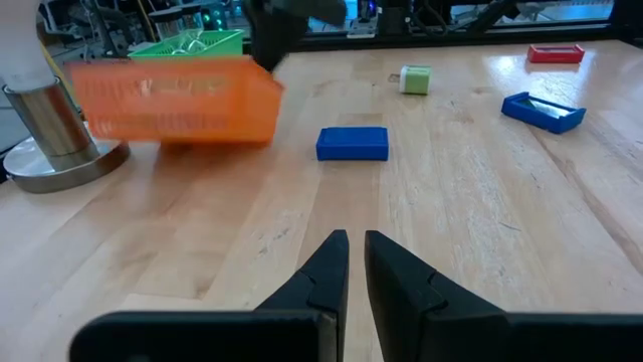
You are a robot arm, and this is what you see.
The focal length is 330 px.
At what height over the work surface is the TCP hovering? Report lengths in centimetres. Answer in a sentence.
I'd estimate 7.0 cm.
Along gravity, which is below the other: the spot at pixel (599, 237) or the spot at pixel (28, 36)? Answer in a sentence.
It's the spot at pixel (599, 237).
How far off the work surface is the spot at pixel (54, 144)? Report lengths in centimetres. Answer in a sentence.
Its height is 3.2 cm.
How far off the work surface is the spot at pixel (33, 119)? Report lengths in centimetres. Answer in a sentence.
It's 5.6 cm up.
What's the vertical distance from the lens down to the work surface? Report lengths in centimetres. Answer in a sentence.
The camera is at 15.1 cm.
